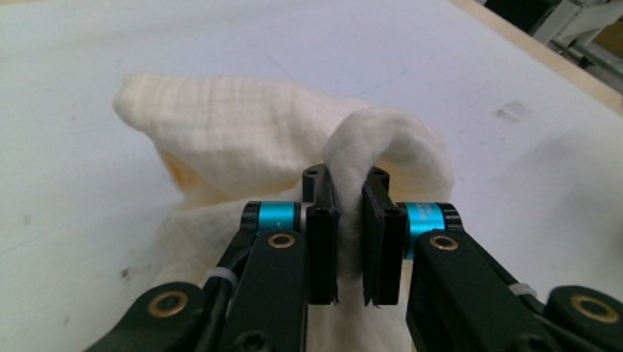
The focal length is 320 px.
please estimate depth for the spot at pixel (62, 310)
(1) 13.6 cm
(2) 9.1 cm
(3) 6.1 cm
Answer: (1)
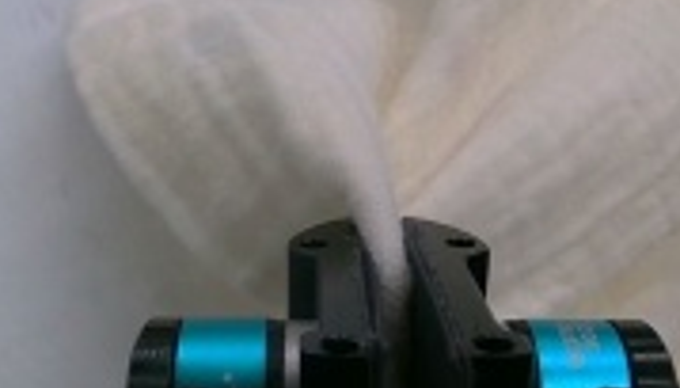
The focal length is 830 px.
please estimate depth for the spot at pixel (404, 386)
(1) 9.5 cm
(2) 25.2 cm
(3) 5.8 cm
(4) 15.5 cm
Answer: (1)
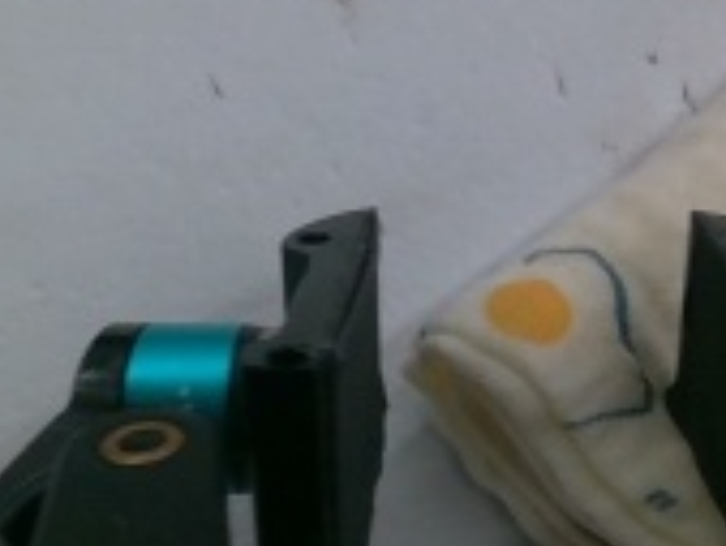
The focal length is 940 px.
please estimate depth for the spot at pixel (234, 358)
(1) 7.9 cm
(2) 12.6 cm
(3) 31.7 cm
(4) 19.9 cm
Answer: (1)
